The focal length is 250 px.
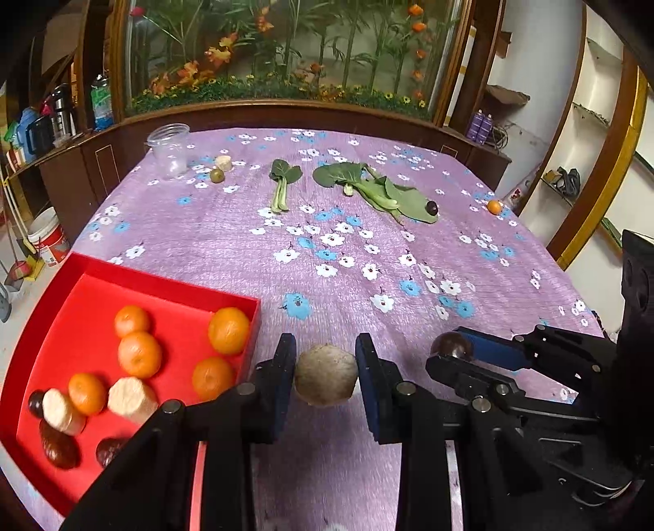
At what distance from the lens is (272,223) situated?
0.989ft

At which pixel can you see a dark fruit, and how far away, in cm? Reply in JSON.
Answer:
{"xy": [431, 208], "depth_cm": 37.6}

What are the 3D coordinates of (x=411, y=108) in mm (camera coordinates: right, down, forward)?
(492, -959, 1150)

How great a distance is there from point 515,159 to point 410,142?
79.9 cm

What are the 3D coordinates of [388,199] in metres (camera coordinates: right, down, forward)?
(0.092, -0.112, 0.351)

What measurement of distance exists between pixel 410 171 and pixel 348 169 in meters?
0.18

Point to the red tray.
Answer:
[94,273]

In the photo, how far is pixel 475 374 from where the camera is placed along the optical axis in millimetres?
105

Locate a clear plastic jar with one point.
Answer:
(170, 149)

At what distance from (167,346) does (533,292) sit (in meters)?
0.48

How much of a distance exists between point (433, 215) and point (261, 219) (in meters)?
0.27

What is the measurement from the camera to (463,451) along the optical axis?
5.5 centimetres

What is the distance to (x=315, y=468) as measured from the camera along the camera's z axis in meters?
0.14

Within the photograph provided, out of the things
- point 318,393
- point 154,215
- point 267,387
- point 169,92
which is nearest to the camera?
point 267,387

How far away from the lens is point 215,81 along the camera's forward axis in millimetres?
870

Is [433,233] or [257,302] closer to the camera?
[257,302]

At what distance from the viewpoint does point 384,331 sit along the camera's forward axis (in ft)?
0.72

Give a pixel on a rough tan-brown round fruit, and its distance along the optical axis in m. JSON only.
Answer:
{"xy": [326, 380], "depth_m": 0.104}

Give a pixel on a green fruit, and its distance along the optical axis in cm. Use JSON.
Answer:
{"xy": [216, 176], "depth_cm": 34.6}

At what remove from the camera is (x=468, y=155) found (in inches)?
48.20

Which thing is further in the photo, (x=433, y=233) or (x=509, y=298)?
(x=433, y=233)

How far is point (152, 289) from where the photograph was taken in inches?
7.44
